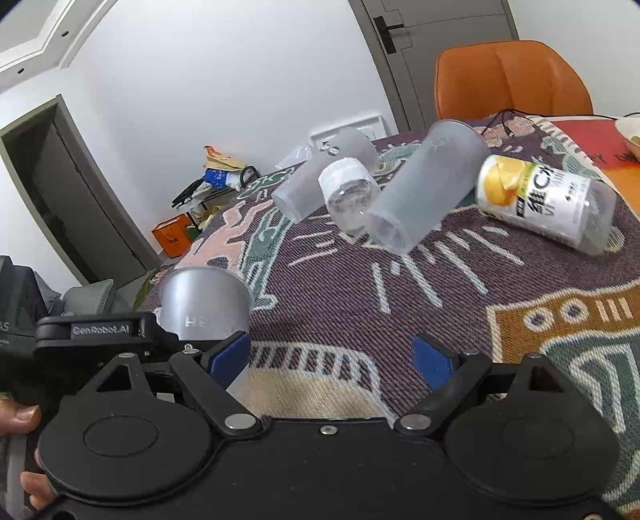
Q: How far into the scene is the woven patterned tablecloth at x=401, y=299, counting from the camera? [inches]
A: 9.0 in.
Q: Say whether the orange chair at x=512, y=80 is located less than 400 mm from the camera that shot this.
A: No.
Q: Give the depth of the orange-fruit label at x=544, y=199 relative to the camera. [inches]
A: 7.1 in.
